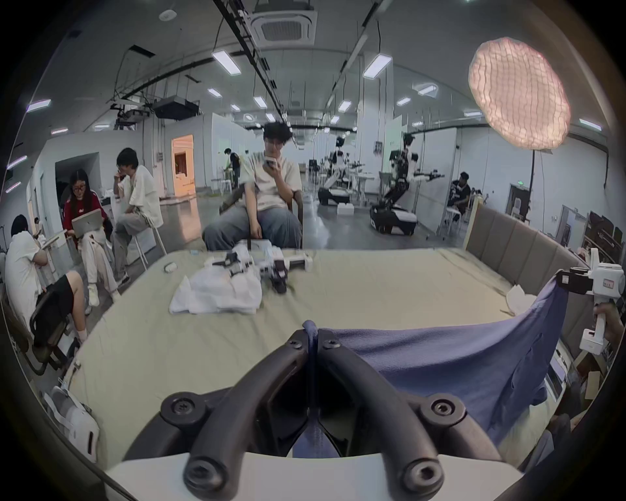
Please tell me the depth of the spot at pixel (339, 132) as seen from the camera. Answer in feet. Reply in plain English.
Measured from the camera, the spot at pixel (339, 132) is 20.3 feet away.
Looking at this photo, is the spot at pixel (189, 182) or the spot at pixel (192, 378) farther from where the picture was taken? Reply in plain English.
Given the spot at pixel (189, 182) and the spot at pixel (192, 378), the farther one from the lens is the spot at pixel (189, 182).
In this picture, how far from the camera is the spot at pixel (303, 89) in feet? Reply in plain English.
The depth of the spot at pixel (303, 89) is 18.1 feet.
Tell me the distance from the viewpoint to the spot at pixel (211, 114). Answer in feet. Reply in plain English.
The camera sees the spot at pixel (211, 114) at a depth of 15.8 feet.
Roughly how far is the spot at pixel (189, 182) from the spot at pixel (317, 273) in the actual scene in feet? Reply in plain English.
The spot at pixel (189, 182) and the spot at pixel (317, 273) sit about 24.1 feet from each other.
Which is closer: the spot at pixel (448, 139), the spot at pixel (317, 273)? Reply in plain English.
Of the spot at pixel (448, 139) and the spot at pixel (317, 273), the one in front from the camera's view is the spot at pixel (317, 273).
How far would I have to move to get from the spot at pixel (211, 114) to the spot at pixel (303, 89) in a straight line in feet? Reply in plain English.
The spot at pixel (303, 89) lies at a distance from the spot at pixel (211, 114) of about 12.0 feet.
